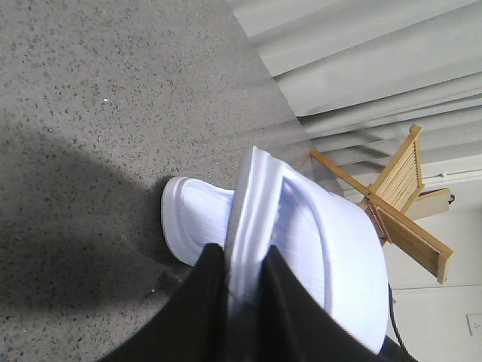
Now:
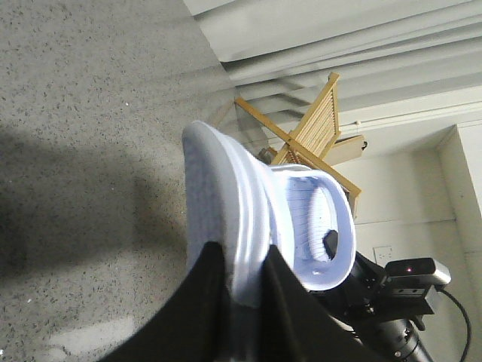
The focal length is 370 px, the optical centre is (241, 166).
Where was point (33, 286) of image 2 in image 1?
hidden
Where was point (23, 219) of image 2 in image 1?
[133, 272]
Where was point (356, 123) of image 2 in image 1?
[441, 175]
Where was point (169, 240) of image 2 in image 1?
hidden
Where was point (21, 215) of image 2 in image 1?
[132, 268]
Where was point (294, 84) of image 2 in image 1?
[371, 136]
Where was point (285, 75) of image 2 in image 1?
[363, 128]
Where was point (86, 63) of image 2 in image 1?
[186, 129]
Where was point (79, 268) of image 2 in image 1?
hidden
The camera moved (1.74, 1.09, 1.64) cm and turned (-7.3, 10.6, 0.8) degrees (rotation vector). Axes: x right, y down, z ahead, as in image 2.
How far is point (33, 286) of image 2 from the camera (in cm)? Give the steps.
Match in image 1: hidden, so can't triangulate
Depth ≈ 27.0 cm
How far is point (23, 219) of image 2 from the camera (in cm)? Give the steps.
Match in image 1: (133, 272)
Lens distortion: small
Corrected for the turn = (133, 272) rotated by (7.3, -10.6, -0.8) degrees = (59, 230)
Disparity in x = 59 - 23 = 36 px
Pixels from centre = 59 - 241 = -182 px
Depth = (focal length * move right - pixels from centre * move ahead) / disparity = (370 * 1.74 - (-182) * 1.64) / 36 = (643.8 - (-298.48)) / 36 = 942.28 / 36 = 26.2 cm
